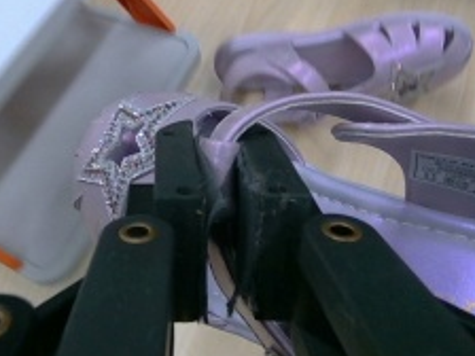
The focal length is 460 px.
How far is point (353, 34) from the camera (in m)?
0.319
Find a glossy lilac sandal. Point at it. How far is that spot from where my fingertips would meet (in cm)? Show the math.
Where the fingertips would meet: pixel (213, 155), depth ~ 11.4 cm
Glossy lilac sandal: pixel (386, 56), depth ~ 30.6 cm
Ahead = object depth - fingertip depth = 30.6 - 11.4 = 19.2 cm
Right of the fingertips ~ 13.2 cm
Down from the fingertips ~ -5.4 cm
Straight-line distance = sqrt(ahead**2 + right**2 + down**2) = sqrt(19.2**2 + 13.2**2 + (-5.4)**2) = 23.9 cm
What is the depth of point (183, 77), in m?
0.393
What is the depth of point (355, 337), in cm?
5.3
